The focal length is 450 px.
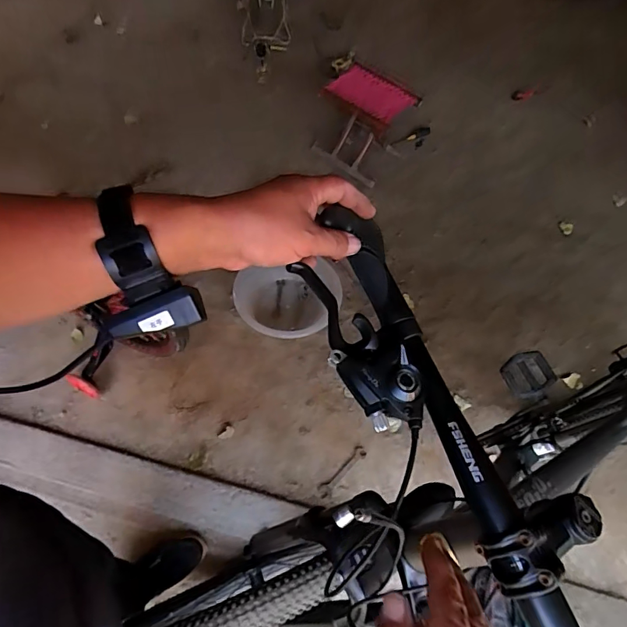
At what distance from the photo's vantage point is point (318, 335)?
146.4 centimetres

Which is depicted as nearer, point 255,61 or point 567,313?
point 567,313

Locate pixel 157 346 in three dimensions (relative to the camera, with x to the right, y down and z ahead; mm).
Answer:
(-470, 99, 1363)

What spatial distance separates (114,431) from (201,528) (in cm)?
36.5

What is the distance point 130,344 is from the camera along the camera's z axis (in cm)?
138.5

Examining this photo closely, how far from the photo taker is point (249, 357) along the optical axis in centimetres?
142.9

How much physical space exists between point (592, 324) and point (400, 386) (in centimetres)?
144.1

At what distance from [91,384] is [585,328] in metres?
1.555

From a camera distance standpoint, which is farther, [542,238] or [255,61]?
[255,61]

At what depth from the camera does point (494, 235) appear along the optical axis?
162.8 cm

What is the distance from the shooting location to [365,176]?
66.56 inches

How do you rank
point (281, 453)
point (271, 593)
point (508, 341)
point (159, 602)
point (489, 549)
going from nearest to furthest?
1. point (489, 549)
2. point (271, 593)
3. point (159, 602)
4. point (281, 453)
5. point (508, 341)

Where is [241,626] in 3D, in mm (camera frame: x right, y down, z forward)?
(-85, 370, 535)

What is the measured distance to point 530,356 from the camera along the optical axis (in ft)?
3.025

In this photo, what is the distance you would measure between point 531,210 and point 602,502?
99.7 cm

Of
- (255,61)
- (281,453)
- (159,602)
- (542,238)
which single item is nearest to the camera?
(159,602)

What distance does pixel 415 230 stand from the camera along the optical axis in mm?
1621

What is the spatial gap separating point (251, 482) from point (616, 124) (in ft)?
6.400

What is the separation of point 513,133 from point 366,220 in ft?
5.492

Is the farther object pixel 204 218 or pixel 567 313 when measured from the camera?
pixel 567 313

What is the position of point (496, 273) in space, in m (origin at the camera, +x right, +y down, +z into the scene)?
(0.625, -0.136, 1.541)

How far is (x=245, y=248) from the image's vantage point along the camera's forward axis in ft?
1.136

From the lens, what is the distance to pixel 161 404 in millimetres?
1315
